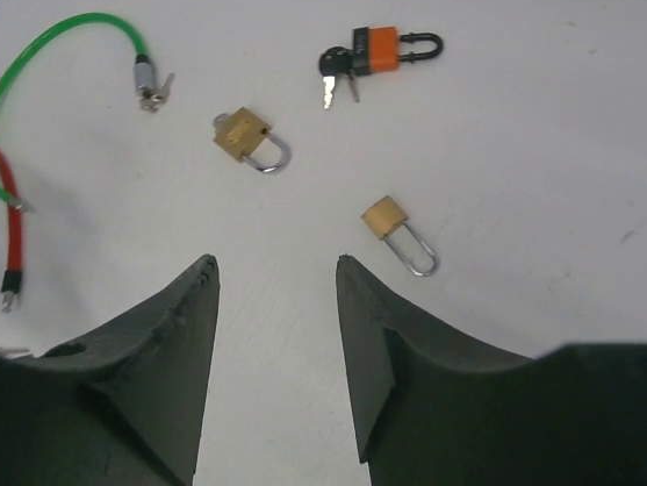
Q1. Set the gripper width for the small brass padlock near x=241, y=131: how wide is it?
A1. 49 mm

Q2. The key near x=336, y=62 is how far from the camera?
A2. 437 mm

